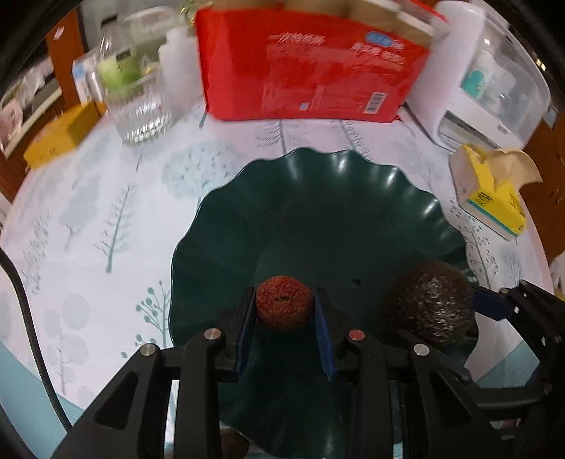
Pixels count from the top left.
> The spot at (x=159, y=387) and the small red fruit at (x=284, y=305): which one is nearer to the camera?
I'd say the spot at (x=159, y=387).
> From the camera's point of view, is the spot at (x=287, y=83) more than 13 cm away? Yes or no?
Yes
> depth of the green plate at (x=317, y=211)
Approximately 17.3 cm.
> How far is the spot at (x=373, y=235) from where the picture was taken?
Looks like 16.7 cm.
